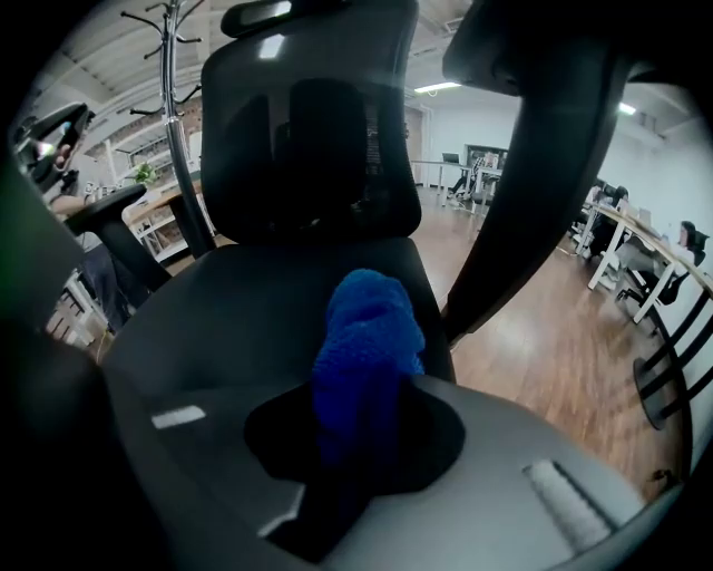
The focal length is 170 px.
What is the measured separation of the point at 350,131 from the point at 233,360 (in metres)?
0.352

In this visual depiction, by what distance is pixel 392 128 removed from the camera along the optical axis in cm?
20.5

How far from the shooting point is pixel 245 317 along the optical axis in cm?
19.7

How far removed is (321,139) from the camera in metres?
0.221

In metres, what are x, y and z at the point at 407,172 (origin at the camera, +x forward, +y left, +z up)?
(0.244, -0.080, 0.183)

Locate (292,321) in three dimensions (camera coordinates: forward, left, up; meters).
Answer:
(0.190, 0.079, -0.046)

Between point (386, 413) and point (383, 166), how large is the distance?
306mm

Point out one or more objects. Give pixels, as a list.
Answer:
- blue cloth (367,340)

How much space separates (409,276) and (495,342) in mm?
827

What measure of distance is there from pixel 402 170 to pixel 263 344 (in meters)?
0.319

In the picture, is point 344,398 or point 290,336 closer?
point 344,398

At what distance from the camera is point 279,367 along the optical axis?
149 mm

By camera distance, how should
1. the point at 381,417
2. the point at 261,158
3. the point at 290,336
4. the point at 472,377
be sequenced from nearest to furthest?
the point at 381,417 → the point at 290,336 → the point at 261,158 → the point at 472,377

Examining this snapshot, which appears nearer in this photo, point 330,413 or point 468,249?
point 330,413

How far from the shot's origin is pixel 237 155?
0.755 feet

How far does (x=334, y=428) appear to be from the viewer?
6.5 centimetres

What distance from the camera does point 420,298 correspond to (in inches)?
7.81

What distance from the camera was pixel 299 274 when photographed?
255 mm
